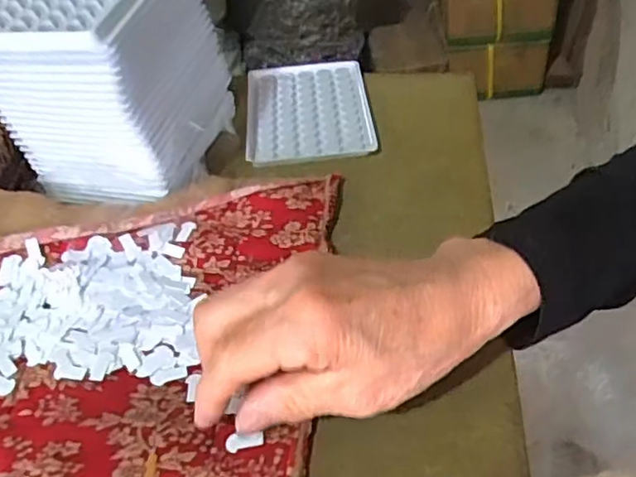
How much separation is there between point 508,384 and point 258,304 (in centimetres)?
13.3

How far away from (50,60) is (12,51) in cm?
2.0

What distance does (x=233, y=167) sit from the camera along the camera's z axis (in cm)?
43.7

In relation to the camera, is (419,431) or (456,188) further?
(456,188)

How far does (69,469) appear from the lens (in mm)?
280

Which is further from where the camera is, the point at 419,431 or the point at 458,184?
the point at 458,184

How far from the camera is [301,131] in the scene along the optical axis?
472 millimetres

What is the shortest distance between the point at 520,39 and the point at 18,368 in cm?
173.7

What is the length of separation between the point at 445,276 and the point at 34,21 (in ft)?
0.850

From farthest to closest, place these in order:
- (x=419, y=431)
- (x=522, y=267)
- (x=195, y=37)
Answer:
(x=195, y=37), (x=419, y=431), (x=522, y=267)

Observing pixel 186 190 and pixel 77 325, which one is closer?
pixel 77 325

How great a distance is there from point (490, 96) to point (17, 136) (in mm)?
1690

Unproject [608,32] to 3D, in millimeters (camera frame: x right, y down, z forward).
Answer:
(676, -479, 1415)

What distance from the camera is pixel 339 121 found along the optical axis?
477 mm

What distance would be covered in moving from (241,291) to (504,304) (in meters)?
0.112

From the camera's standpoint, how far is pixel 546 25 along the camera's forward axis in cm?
174.4

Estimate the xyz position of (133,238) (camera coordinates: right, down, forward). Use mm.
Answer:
(-111, 0, 378)

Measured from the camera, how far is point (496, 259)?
0.877ft

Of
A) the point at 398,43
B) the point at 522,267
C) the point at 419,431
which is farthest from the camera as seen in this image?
the point at 398,43

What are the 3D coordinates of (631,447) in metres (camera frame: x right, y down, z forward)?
(0.378, 0.252, 0.732)

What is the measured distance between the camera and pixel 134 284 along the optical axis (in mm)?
356

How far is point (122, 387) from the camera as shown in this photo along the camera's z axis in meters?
0.314

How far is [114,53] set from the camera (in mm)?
332
